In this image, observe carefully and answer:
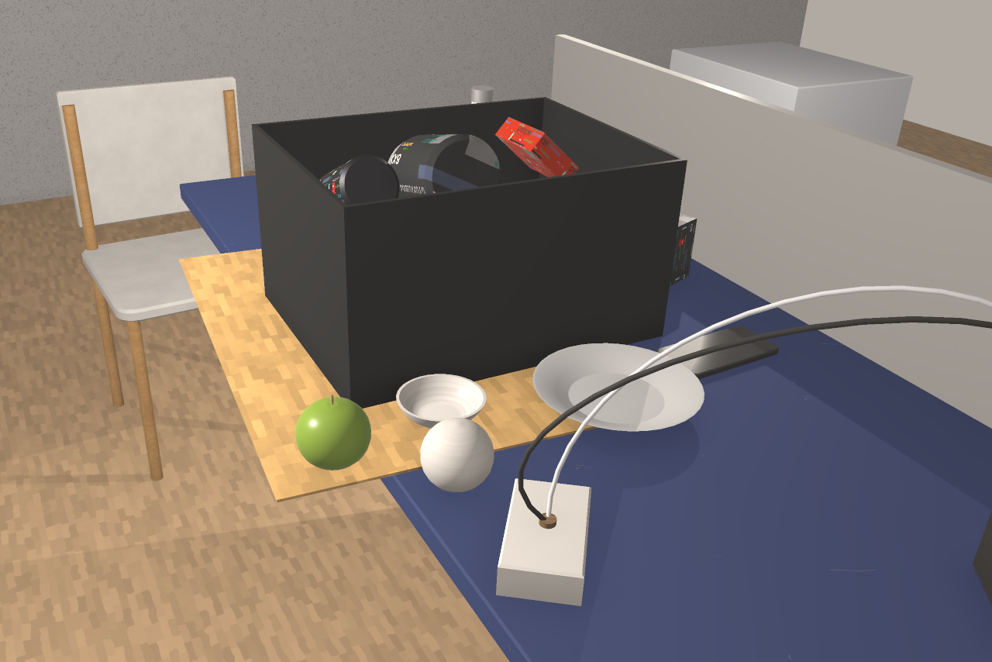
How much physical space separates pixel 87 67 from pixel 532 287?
3428mm

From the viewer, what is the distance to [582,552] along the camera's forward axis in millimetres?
737

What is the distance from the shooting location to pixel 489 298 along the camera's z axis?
98.2 cm

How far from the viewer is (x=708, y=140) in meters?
1.472

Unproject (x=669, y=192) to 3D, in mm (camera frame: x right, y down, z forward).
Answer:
(192, -154, 1041)

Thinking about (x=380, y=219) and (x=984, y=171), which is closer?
(x=380, y=219)

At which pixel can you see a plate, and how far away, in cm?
(632, 403), 98.6 cm

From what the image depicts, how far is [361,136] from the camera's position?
3.782ft

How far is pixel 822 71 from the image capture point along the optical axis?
2.828m

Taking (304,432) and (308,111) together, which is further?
(308,111)

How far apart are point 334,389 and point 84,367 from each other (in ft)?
6.601

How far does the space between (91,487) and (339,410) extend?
1.643 metres

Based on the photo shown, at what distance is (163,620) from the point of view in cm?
186.8

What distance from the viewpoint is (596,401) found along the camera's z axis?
98.6 centimetres

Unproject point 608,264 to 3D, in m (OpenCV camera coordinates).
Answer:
(0.126, -0.074, 1.043)

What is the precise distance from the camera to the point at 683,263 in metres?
1.278

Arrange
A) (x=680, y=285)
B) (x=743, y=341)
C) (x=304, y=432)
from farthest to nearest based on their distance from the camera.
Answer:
(x=680, y=285) → (x=304, y=432) → (x=743, y=341)

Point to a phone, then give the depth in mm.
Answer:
(723,356), 1083 mm

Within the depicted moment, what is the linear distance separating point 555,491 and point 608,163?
50.0 centimetres
